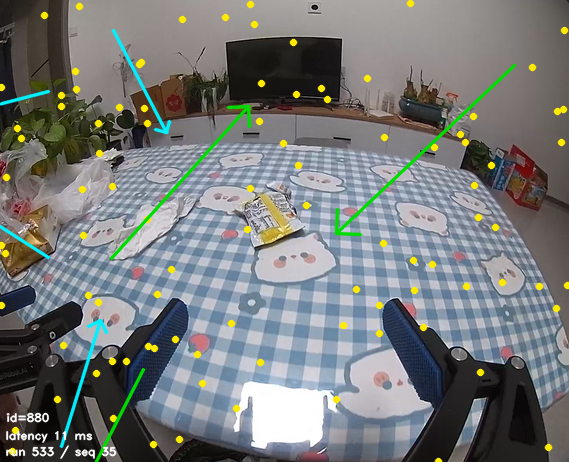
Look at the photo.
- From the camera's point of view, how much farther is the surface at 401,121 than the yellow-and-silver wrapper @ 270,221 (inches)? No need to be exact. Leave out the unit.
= 37
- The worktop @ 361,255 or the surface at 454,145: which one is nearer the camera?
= worktop @ 361,255
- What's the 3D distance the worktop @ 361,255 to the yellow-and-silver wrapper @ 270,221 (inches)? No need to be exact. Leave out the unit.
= 5
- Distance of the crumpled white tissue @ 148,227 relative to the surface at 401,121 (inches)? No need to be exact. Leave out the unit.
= 58
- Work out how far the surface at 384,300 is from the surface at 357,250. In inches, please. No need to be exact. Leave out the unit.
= 3
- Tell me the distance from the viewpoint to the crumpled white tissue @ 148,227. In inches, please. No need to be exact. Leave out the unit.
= 13
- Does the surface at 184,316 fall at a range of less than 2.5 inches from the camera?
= No
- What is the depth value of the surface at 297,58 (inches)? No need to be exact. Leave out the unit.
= 48
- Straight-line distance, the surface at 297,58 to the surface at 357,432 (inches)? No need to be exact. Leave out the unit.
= 64
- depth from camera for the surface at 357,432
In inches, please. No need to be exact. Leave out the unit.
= 6
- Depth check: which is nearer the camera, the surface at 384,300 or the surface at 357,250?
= surface at 384,300
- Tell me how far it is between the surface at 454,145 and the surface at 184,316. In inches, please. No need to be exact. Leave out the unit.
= 67
